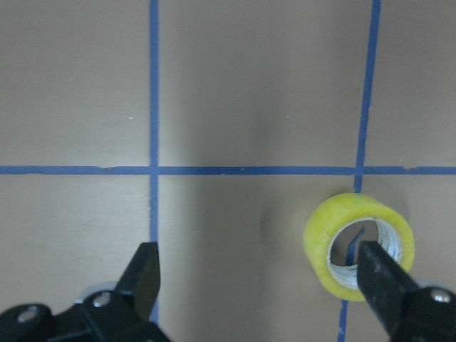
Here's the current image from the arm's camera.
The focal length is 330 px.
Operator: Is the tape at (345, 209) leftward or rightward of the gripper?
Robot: Right.
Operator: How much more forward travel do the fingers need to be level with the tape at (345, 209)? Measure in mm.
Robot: It's 198 millimetres.
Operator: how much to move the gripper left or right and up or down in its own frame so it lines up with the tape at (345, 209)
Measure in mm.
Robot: It's 105 millimetres right and 45 millimetres down in the gripper's frame.
